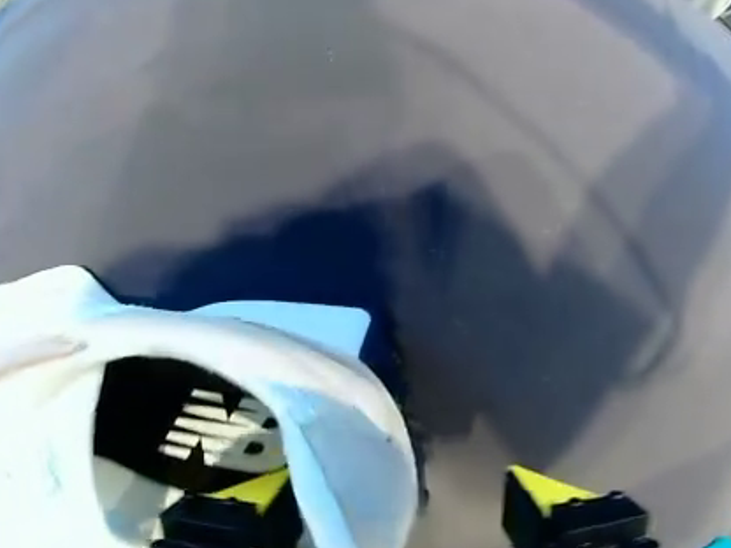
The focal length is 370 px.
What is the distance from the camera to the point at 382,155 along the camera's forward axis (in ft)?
0.564

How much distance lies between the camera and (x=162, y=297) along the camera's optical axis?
15.9 centimetres

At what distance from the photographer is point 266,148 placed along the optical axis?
0.167m

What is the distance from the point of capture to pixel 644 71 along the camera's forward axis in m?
0.196

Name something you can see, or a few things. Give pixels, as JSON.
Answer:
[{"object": "white collar", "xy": [350, 462]}]

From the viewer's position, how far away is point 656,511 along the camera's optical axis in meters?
0.177

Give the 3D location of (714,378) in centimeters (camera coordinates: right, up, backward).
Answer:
(27.6, -7.1, -18.9)

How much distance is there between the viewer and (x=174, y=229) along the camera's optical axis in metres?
0.162

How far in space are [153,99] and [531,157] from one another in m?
0.207

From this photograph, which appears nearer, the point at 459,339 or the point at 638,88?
the point at 459,339

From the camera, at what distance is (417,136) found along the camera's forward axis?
0.174m

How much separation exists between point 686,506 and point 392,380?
0.298m

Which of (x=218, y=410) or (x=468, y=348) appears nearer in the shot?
(x=218, y=410)

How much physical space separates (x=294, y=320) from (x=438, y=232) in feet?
0.253

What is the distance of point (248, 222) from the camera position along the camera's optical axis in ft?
0.541

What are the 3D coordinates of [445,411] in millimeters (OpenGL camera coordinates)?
(38, -66, -168)

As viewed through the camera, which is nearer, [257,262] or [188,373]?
[188,373]
